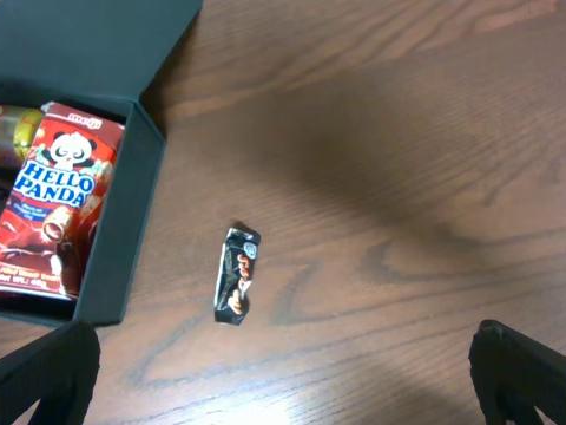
(1) Give me a length estimate for the panda biscuit carton near (33, 259). Roughly is fine. Tell me briefly.
Solution: About 0.14 m.
(2) What is the longest measurement of the small dark candy wrapper near (243, 240)? Roughly is fine. Tell me briefly.
Solution: close to 0.08 m
(3) which one closer to camera, the small dark candy wrapper near (243, 240) or the panda biscuit carton near (33, 259)? Tell me briefly.
Solution: It's the panda biscuit carton.
